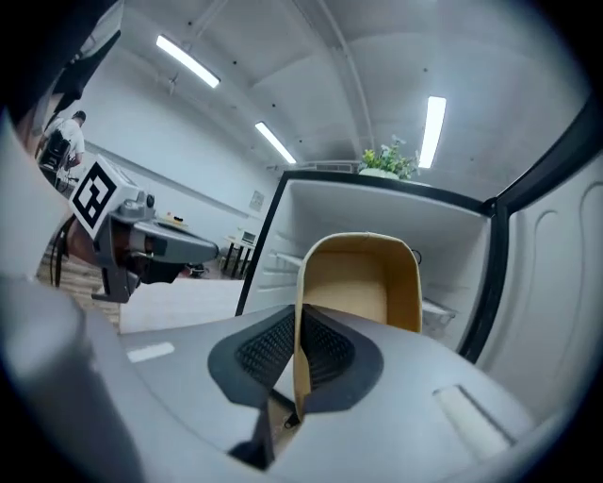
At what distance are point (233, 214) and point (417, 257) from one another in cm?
418.4

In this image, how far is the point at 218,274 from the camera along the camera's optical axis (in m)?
2.561

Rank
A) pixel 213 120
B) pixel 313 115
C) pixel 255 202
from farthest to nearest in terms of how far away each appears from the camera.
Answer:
pixel 255 202 > pixel 213 120 > pixel 313 115

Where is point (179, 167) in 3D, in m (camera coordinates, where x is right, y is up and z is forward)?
(-2.747, 1.581, 2.395)

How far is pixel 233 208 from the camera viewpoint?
12.203ft

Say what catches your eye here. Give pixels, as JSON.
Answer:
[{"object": "wall", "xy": [179, 137]}]

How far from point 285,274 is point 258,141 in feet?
13.833

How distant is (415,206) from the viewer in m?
0.196

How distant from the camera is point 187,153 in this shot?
8.019 feet

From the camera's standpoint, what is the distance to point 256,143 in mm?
3460

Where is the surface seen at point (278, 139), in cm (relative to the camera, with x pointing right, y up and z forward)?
(-46.9, 191.7, 241.5)

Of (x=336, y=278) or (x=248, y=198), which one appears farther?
(x=248, y=198)

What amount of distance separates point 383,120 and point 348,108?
2.290 ft

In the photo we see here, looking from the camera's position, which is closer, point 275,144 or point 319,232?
point 319,232

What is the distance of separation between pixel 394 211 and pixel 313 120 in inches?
122.59

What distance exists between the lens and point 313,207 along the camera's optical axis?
0.363 m

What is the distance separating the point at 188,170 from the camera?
257.3 centimetres

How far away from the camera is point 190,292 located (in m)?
0.497
